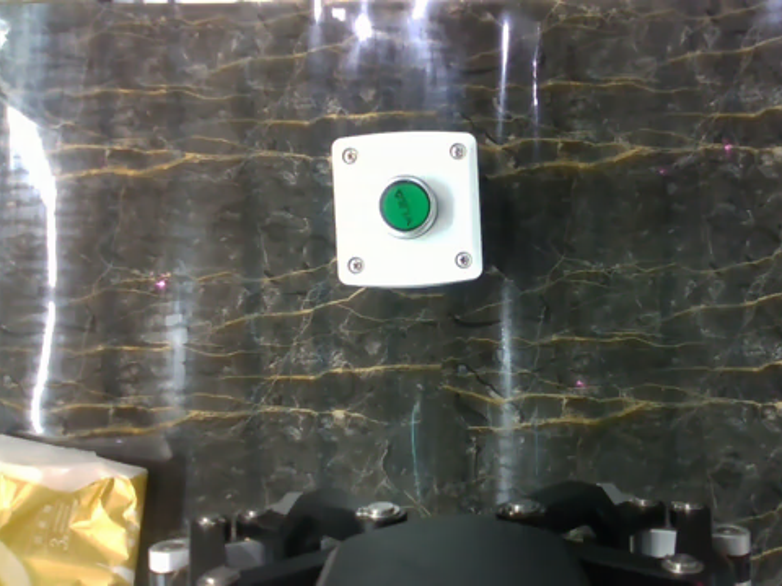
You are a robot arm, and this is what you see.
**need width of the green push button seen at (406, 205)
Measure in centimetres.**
2.3 centimetres

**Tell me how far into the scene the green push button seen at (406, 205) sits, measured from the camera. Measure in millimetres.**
336 millimetres

